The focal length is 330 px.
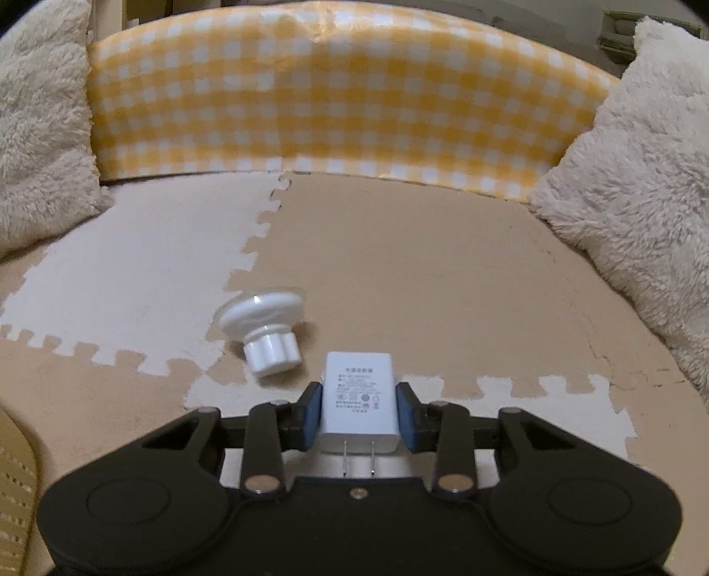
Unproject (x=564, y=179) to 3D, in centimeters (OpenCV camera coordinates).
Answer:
(24.5, -15.2, 32.1)

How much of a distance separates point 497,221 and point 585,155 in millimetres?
142

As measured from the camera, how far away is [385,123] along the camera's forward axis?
337mm

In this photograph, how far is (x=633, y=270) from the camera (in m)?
0.24

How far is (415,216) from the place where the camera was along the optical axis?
0.33m

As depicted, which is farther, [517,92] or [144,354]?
[517,92]

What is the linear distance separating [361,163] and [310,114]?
9.1 cm

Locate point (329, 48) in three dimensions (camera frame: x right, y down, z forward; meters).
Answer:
(-0.032, -0.260, 0.258)

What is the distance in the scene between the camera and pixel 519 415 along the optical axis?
8.5 cm

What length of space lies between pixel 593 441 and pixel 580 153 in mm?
317

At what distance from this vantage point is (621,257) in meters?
0.25

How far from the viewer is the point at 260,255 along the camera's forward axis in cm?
26.7

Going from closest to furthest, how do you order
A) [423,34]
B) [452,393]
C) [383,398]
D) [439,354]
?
1. [383,398]
2. [452,393]
3. [439,354]
4. [423,34]

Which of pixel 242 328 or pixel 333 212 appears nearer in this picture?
pixel 242 328

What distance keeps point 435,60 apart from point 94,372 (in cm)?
40.9

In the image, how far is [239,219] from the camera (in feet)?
0.99

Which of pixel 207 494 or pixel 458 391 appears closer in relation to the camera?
pixel 207 494

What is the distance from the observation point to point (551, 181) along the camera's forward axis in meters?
0.34

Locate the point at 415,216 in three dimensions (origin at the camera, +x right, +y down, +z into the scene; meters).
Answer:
(0.056, -0.092, 0.330)

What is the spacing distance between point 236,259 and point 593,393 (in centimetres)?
29.9

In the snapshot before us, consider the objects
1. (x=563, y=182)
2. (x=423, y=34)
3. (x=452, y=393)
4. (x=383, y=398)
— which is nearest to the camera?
(x=383, y=398)

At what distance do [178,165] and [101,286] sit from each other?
0.23 m

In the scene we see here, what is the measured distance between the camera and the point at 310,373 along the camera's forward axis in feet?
0.63
